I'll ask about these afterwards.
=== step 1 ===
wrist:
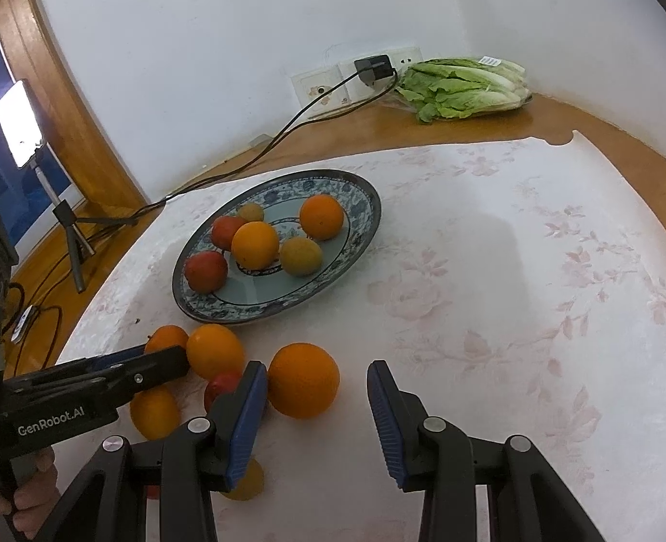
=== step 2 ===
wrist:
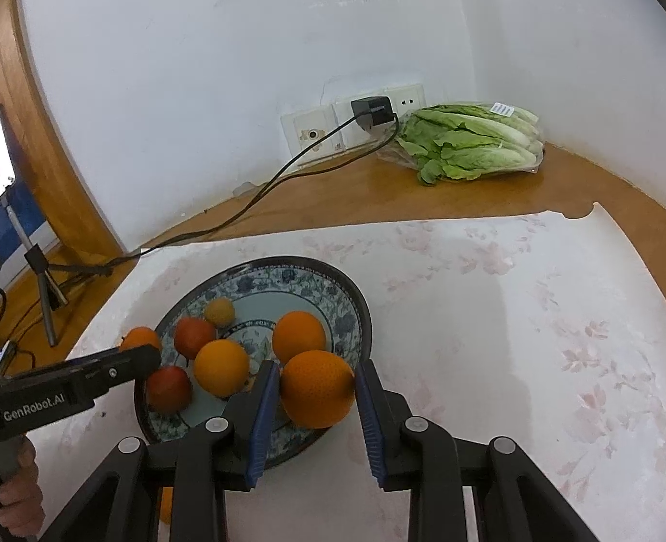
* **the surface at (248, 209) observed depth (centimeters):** 40
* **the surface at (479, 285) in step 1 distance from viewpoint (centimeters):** 16
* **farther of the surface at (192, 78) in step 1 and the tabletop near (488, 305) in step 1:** surface at (192, 78) in step 1
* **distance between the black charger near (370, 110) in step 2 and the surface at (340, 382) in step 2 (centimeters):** 39
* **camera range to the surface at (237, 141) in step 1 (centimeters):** 48
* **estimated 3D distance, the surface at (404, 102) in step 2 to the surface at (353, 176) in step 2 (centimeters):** 21
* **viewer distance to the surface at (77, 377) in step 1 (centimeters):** 9
